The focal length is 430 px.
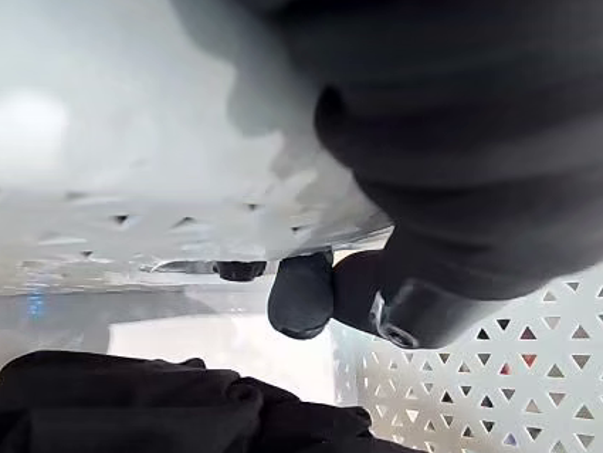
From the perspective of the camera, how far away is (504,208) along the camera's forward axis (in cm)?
7.3

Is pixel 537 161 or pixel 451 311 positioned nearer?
pixel 537 161

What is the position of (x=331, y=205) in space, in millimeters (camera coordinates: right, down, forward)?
(7, -5, 103)

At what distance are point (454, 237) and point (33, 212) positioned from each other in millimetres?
74

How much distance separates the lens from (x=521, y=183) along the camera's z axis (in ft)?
0.23

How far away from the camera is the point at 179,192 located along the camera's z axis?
73 mm

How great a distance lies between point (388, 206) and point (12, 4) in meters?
0.07

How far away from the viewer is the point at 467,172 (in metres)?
0.07

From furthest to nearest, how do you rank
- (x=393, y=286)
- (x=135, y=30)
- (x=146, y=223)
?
(x=393, y=286) > (x=146, y=223) > (x=135, y=30)

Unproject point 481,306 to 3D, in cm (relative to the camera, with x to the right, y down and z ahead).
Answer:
(4.1, 1.9, 10.3)

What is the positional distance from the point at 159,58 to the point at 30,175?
0.02 meters

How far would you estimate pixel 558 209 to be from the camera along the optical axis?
71mm

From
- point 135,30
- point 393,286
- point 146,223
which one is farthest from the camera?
point 393,286

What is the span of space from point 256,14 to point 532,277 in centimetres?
6.9

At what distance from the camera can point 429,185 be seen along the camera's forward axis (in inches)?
2.89

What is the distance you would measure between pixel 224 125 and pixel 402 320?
0.07 meters

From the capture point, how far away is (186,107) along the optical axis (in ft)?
0.21

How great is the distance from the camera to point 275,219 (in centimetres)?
10.2

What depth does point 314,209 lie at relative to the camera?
4.08 inches

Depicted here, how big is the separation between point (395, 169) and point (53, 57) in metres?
0.05

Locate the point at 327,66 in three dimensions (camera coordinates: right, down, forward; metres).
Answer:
(0.003, -0.023, 0.064)

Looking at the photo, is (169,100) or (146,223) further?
(146,223)
